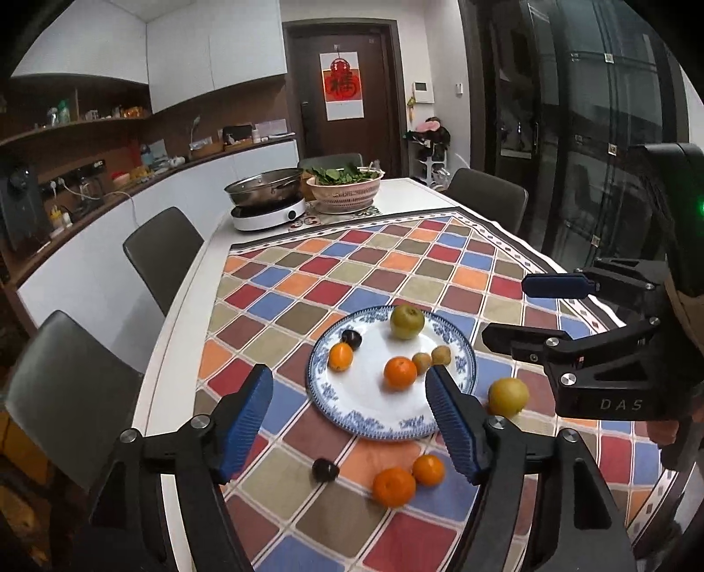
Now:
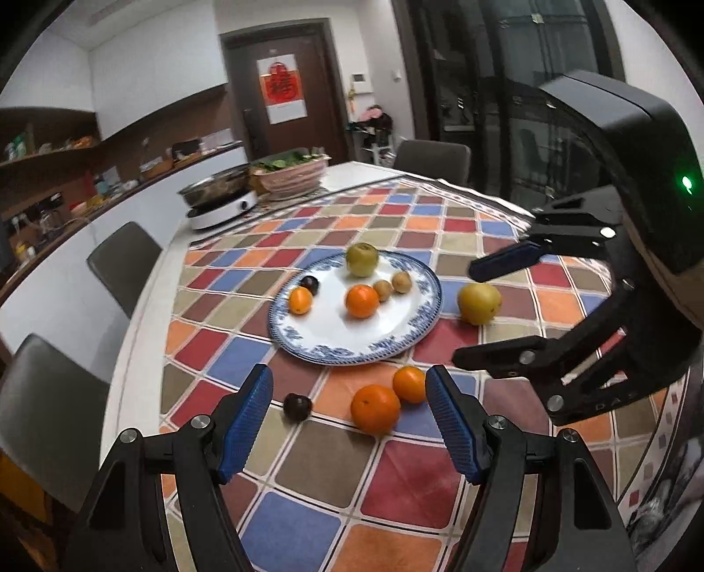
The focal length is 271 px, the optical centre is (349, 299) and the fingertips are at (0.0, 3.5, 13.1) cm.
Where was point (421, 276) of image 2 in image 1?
[461, 351]
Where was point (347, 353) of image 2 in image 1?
[378, 426]
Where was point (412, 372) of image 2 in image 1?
[432, 460]
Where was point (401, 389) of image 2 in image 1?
[420, 474]
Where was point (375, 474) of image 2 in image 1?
[381, 537]
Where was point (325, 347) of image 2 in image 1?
[358, 414]
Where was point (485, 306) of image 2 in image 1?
[512, 407]
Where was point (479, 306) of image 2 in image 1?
[507, 405]
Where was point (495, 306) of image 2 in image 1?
[521, 406]
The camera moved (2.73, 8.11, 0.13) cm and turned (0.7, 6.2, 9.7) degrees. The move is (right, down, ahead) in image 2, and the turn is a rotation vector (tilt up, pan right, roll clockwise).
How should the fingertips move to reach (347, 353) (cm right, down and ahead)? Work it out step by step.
In image 1: (378, 426)
Lens distortion: too large to triangulate
Depth by eye ≈ 26.8 cm
Right of the camera = (x − centre x) × depth ÷ focal length = (347 − 349) × 26.8 ÷ 271 = -0.2 cm
Down from the camera = (y − centre y) × depth ÷ focal length = (353 − 299) × 26.8 ÷ 271 = 5.3 cm
From the fingertips = (right, down, depth) − fingertips = (-0.2, 5.3, 26.8) − (0.0, 3.5, 13.1) = (-0.2, 1.8, 13.7) cm
Between the fingers? no
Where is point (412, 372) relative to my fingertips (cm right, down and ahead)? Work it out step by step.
In image 1: (432, 460)
Lens distortion: too large to triangulate
Depth by eye ≈ 21.9 cm
Right of the camera ≈ 5.3 cm
Down from the camera ≈ 6.2 cm
From the fingertips = (right, down, depth) − fingertips = (5.3, 6.2, 21.9) − (0.0, 3.5, 13.1) = (5.3, 2.7, 8.8) cm
Between the fingers? no
